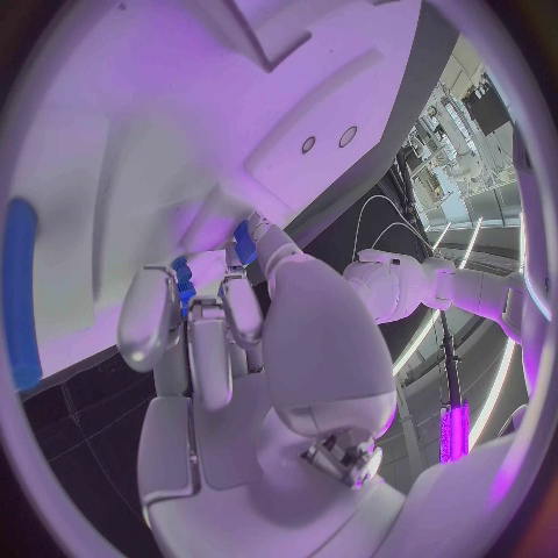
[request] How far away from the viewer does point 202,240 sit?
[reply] 0.116 metres
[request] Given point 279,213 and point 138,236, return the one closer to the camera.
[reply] Point 138,236
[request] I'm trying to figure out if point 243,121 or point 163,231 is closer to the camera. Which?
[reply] Point 243,121
